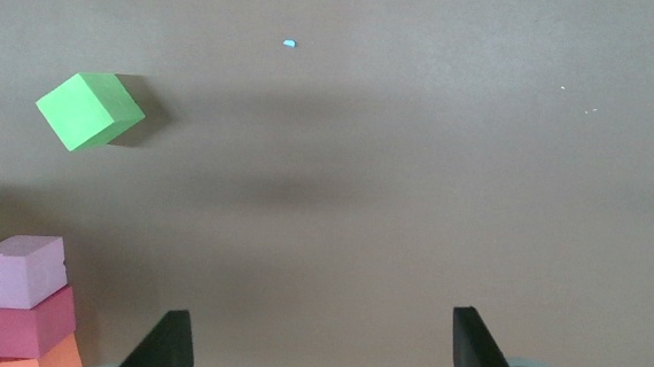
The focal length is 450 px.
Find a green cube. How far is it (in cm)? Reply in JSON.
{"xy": [91, 109], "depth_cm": 43.7}
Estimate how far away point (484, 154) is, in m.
0.47
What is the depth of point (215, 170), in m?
0.50
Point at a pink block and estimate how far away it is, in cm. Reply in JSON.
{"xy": [24, 271], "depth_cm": 47.5}
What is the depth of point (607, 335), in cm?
50.0
